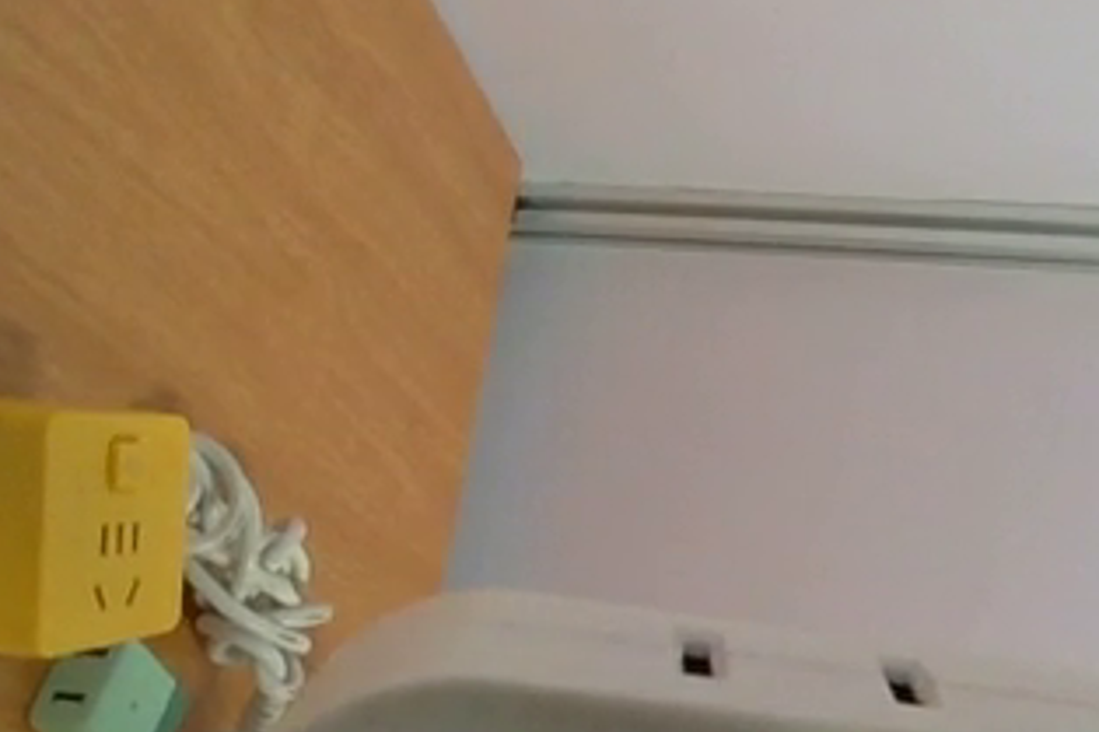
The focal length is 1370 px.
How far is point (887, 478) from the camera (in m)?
0.821
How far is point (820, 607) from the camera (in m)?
0.808
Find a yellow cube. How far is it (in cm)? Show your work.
Location: (1, 527)
Opposite edges: (0, 651), (16, 399)
Apparent size = √((16 − 0)² + (651 − 399)²) = 253 px
Actual size ≈ 5.9 cm
Depth = focal length × actual size ÷ apparent size = 1370 × 5.9 ÷ 253 = 31.9 cm
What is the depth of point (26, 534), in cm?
31.5
